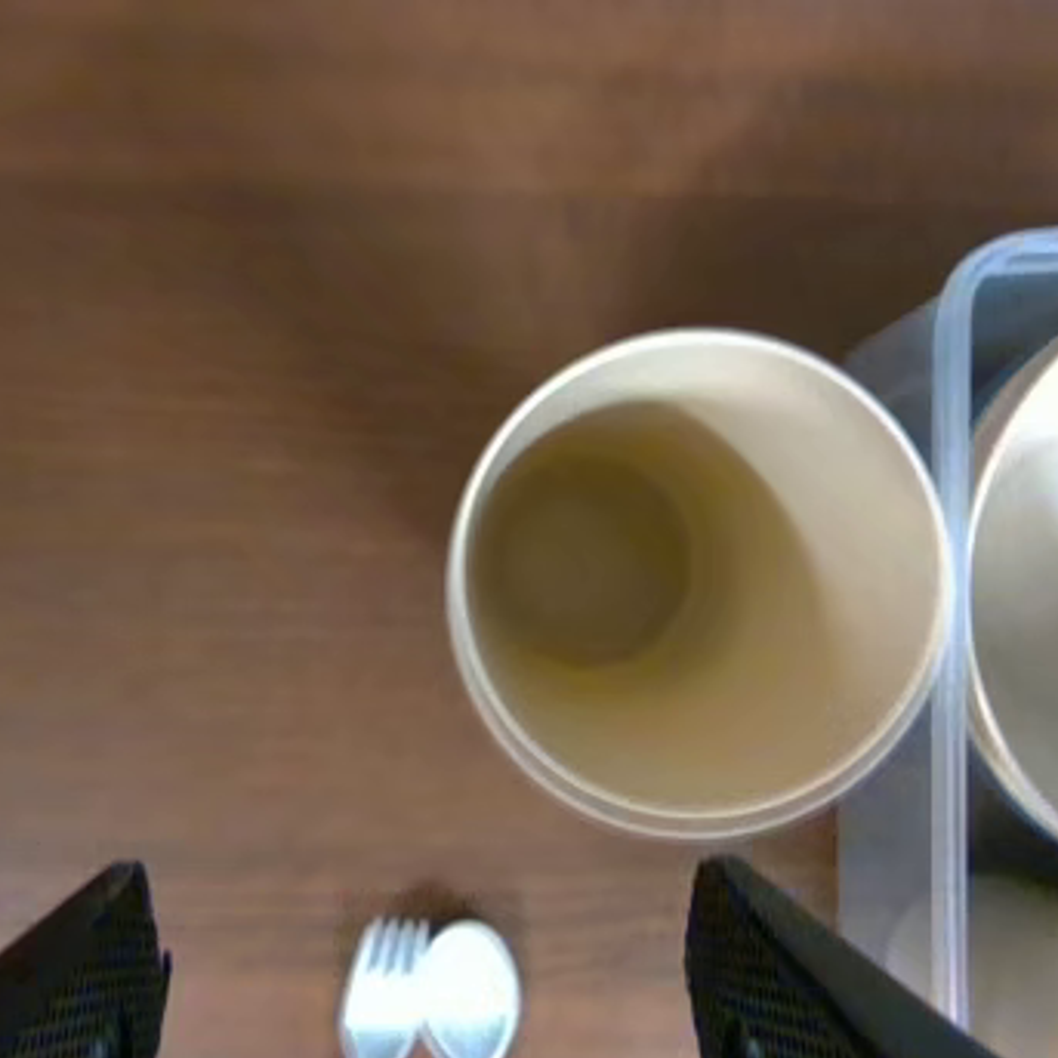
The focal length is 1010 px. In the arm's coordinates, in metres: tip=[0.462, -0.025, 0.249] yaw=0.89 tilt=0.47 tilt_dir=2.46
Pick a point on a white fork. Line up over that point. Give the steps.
White fork: pixel (380, 997)
Going straight down, the gripper lands at: (434, 664)
Gap right in the image ~ -0.017 m
Gap up in the image ~ -0.116 m
Image right, in the arm's axes = (cos(yaw), sin(yaw)) = (cos(0.89), sin(0.89)) = (0.629, 0.777)
Image up, in the arm's axes = (-sin(yaw), cos(yaw)) = (-0.777, 0.629)
Move = gap right * image right + gap up * image up = -0.017 * (0.629, 0.777) + (-0.116) * (-0.777, 0.629) = (0.079, -0.086) m
Goal = tip + move = (0.462, -0.025) + (0.079, -0.086) = (0.541, -0.111) m
Distance to move = sqrt(0.079**2 + (-0.086)**2) = 0.117 m
Lined up before the move (within 0.02 m)? 0.117 >= 0.02, so no
